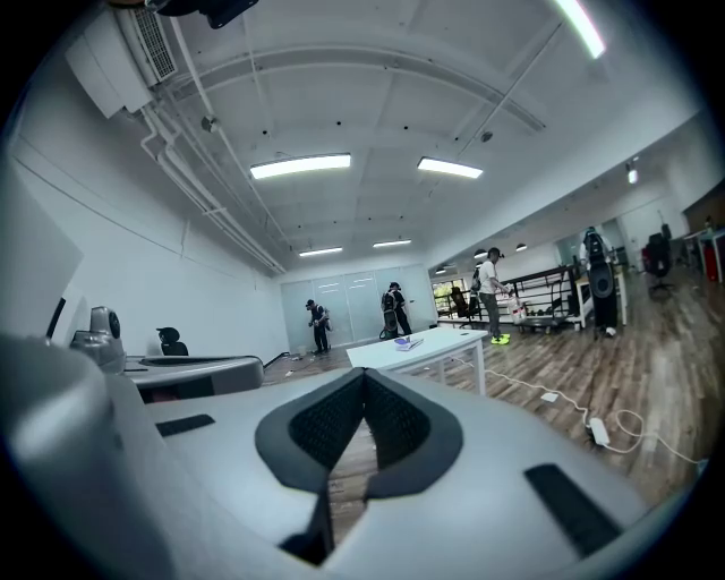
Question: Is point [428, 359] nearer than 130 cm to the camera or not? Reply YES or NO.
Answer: YES.

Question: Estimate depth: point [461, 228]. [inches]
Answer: Approx. 163.5 in.

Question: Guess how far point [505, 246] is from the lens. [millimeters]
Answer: Approx. 5083 mm.

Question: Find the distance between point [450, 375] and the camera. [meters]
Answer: Approx. 1.991 m.

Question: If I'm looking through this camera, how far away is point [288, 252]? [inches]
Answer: Approx. 221.4 in.

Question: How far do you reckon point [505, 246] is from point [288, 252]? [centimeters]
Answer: Approx. 779.4 cm.

